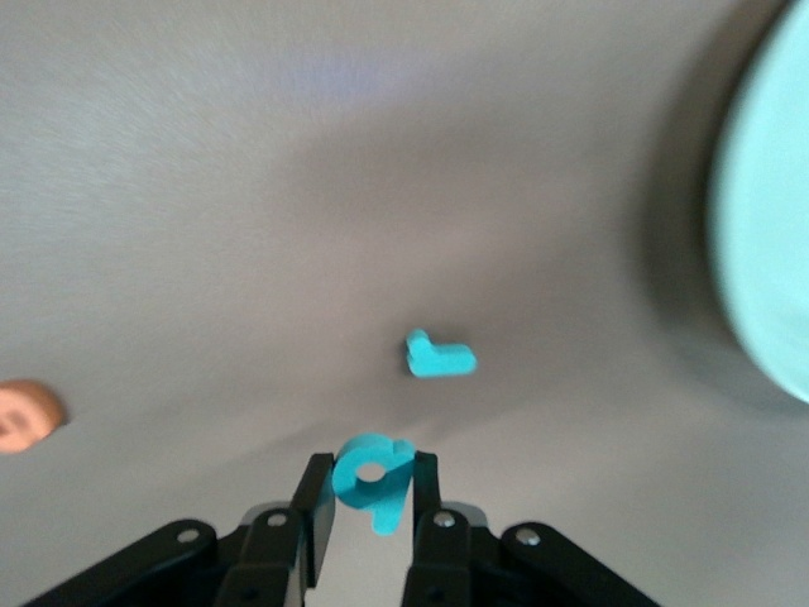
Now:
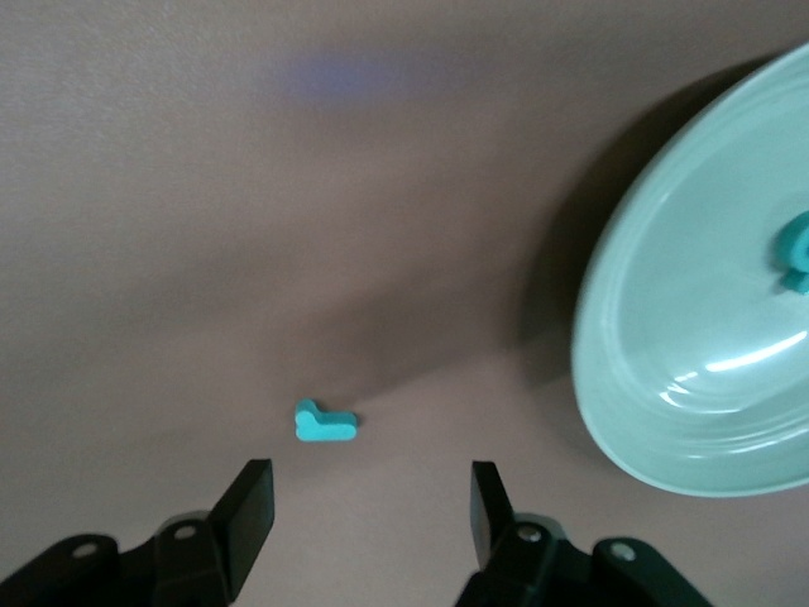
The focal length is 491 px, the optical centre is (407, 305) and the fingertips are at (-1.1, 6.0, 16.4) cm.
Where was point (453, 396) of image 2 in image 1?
[573, 316]
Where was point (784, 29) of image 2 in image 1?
out of view
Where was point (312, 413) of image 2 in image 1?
[427, 342]
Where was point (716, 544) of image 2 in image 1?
out of view
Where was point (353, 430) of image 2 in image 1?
[472, 360]
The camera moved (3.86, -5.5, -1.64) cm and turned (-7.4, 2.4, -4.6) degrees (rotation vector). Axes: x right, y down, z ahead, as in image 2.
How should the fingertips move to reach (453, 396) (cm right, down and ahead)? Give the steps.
In image 1: (573, 316)
Lens distortion: small
Without the rotation = (573, 316) rotated by (7.4, -2.4, 4.6) degrees = (552, 265)
Shift in y = 265 - 396 = -131 px
Pixels from centre = 265 - 305 = -40 px
Depth = (focal length * move down - pixels from centre * move ahead) / shift = (491 * (-5.5) - (-40) * (-1.64)) / (-131) = (-2700.5 - 65.6) / (-131) = -2766.1 / (-131) = 21.1 cm
Right of the camera = (x - centre x) * depth / focal length = (453 - 407) * 21.1 / 491 = 2.0 cm
Down from the camera = (y - centre y) * depth / focal length = (396 - 305) * 21.1 / 491 = 3.9 cm
Offset = (right, down, depth) - fingertips = (2.0, 3.9, 21.1) - (-1.1, 6.0, 16.4) = (3.1, -2.1, 4.7) cm
Between the fingers? no
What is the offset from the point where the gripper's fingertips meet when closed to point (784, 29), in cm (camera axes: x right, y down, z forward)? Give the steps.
In image 1: out of view, so can't triangulate
Depth: about 16.2 cm
Right of the camera = (x - centre x) * depth / focal length = (784 - 407) * 16.2 / 491 = 12.4 cm
Down from the camera = (y - centre y) * depth / focal length = (29 - 305) * 16.2 / 491 = -9.1 cm
Offset = (right, down, depth) - fingertips = (12.4, -9.1, 16.2) - (-1.1, 6.0, 16.4) = (13.5, -15.1, -0.2) cm
Between the fingers? no
